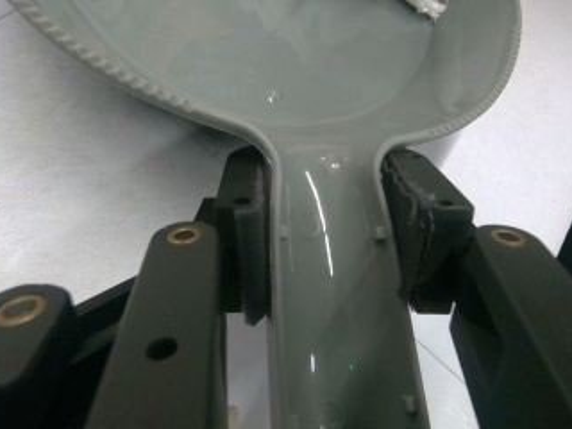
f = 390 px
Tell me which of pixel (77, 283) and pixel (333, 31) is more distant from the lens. pixel (333, 31)
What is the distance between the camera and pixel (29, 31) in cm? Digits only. 11.9
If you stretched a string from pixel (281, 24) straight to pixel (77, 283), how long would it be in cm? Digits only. 10.9
